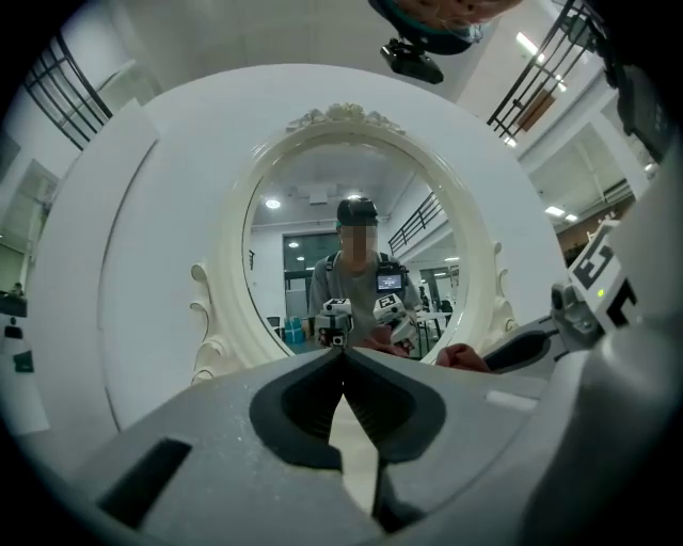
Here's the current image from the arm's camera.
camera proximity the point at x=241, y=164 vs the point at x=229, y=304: The point at x=229, y=304
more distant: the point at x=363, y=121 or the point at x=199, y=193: The point at x=363, y=121
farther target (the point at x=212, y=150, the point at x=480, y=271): The point at x=212, y=150
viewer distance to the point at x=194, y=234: 22.6 cm
